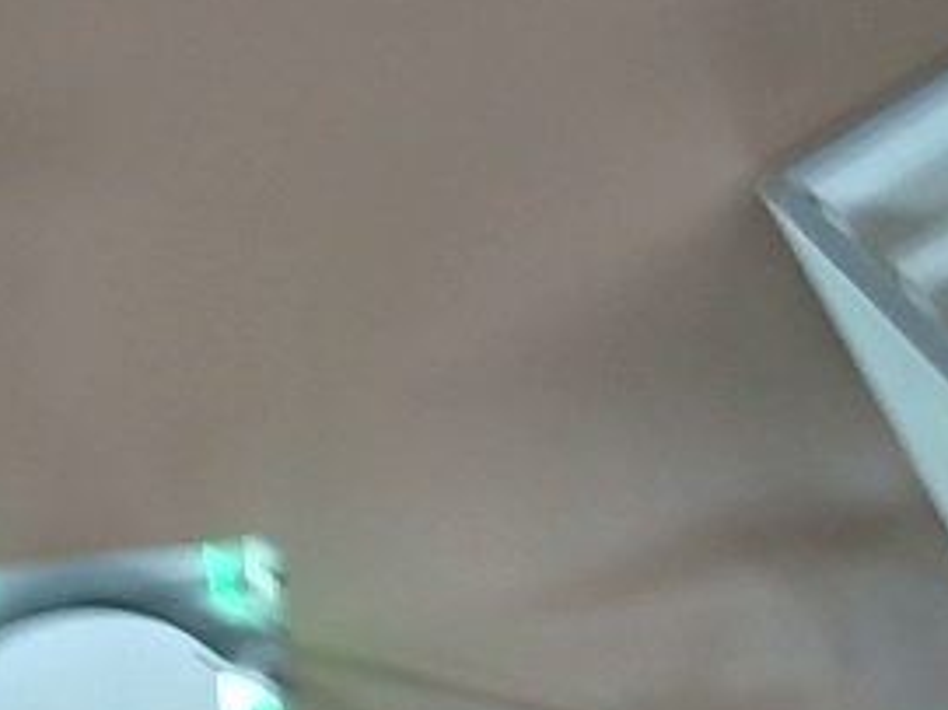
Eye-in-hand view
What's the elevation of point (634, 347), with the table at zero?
It's 0.00 meters up.
